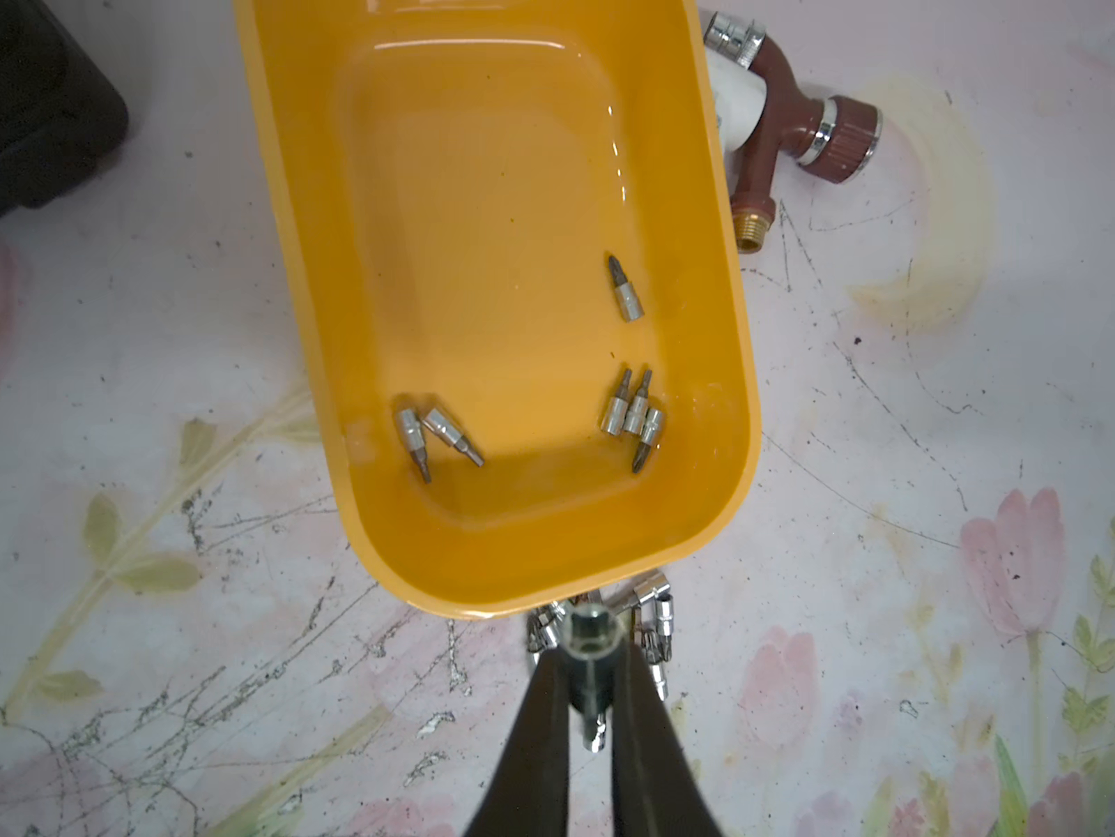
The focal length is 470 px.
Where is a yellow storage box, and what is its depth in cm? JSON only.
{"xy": [743, 405], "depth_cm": 19.9}
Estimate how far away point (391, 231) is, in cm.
21.5
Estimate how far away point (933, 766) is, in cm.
31.4
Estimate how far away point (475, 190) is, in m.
0.23
